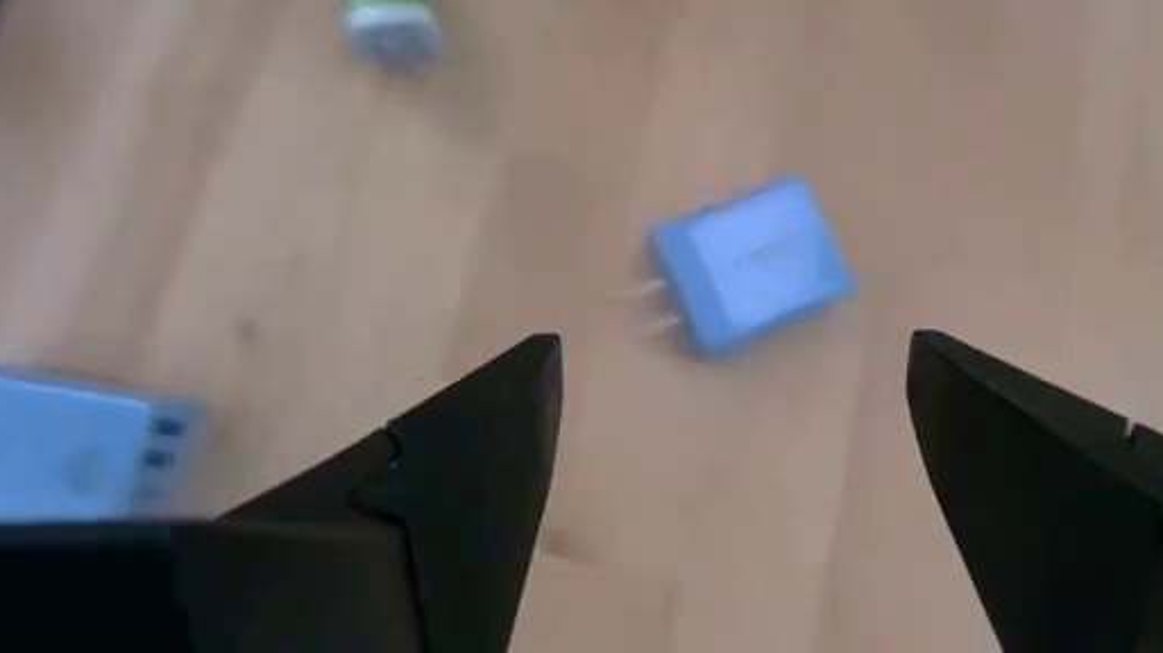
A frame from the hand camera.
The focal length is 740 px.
Planning a pinch grasp on the blue plug block: how wide is it? 58 millimetres.
